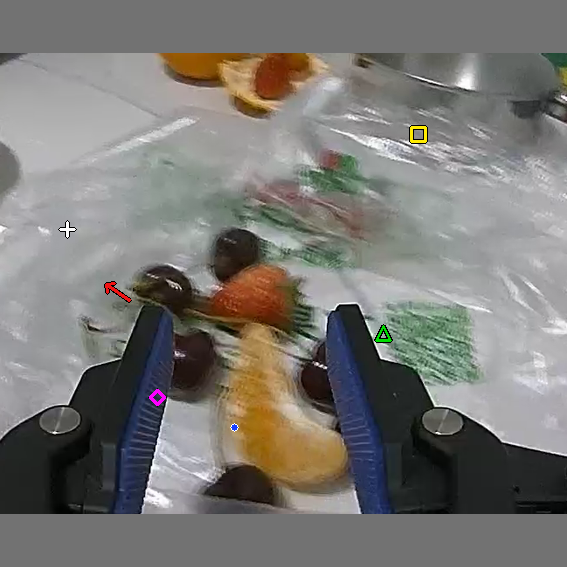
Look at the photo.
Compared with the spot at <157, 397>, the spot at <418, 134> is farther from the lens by 14.2 centimetres.
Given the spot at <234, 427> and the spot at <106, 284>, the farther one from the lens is the spot at <106, 284>.
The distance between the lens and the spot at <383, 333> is 25.0 centimetres.
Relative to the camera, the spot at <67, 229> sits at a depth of 22.1 centimetres.
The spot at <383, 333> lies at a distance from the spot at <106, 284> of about 12.9 centimetres.
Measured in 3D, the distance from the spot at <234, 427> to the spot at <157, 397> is 9.6 centimetres.
